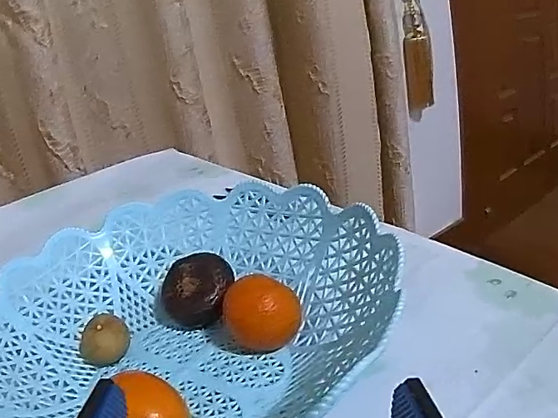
Is the blue lattice fruit basket near (17, 376) nearer the camera than the dark round fruit near (193, 290), or is it the reverse?
=> blue lattice fruit basket
the small orange near (262, 312), width
Answer in centimetres. Number only.
=> 3.7
Range to the small orange near (262, 312)? Answer in centimetres. Number only.
=> 23.7
